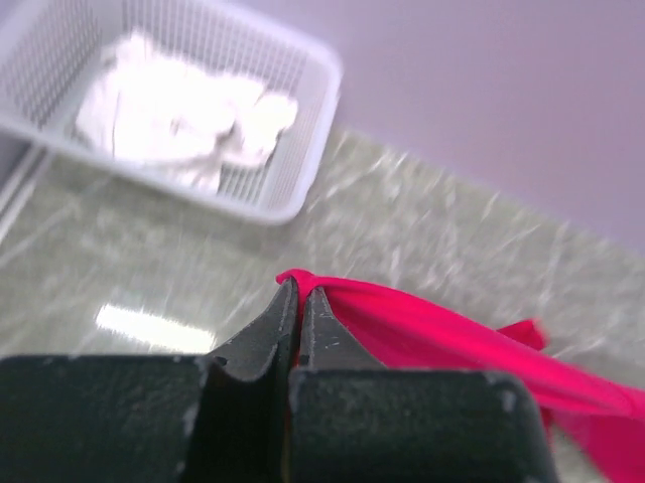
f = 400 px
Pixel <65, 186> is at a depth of 0.467m.
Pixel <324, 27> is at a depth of 0.491m.
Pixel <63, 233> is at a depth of 0.451m.
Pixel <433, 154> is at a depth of 0.640m.
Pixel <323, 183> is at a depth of 0.579m.
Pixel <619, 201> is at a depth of 0.635m.
